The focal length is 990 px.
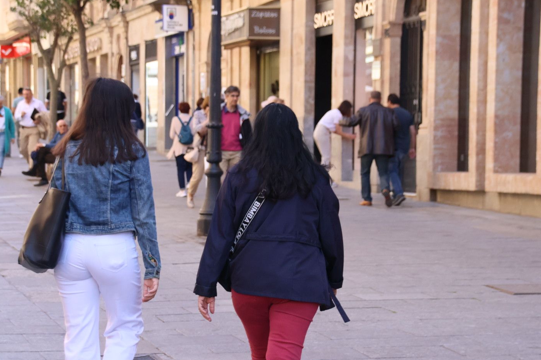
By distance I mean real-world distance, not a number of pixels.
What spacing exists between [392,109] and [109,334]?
11659 mm

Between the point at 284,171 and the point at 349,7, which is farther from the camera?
the point at 349,7

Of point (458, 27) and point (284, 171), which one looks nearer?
point (284, 171)

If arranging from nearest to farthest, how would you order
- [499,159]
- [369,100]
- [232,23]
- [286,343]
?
[286,343] < [499,159] < [369,100] < [232,23]

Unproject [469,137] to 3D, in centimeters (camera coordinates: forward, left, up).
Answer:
(1529, -305, 65)

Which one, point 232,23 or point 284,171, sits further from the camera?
point 232,23

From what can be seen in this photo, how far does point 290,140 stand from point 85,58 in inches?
849

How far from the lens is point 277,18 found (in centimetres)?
2258

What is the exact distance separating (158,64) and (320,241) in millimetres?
28626

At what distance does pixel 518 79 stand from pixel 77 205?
1133cm

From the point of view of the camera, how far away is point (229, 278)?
4.17m

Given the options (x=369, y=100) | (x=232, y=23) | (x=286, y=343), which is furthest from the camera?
(x=232, y=23)

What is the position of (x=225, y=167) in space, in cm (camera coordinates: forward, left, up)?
(1424, 65, 19)

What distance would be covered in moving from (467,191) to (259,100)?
10193 millimetres

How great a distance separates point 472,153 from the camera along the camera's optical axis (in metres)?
15.2

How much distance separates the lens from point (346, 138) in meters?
18.8

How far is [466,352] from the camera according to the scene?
605 centimetres

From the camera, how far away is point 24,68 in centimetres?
5683

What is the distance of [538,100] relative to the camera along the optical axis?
13.6 m

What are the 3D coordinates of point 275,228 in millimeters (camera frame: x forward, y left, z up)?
(4018, -22, -196)

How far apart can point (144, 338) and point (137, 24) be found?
29.1m

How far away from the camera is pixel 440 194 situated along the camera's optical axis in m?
16.2

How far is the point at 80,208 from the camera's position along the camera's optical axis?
4.18 metres
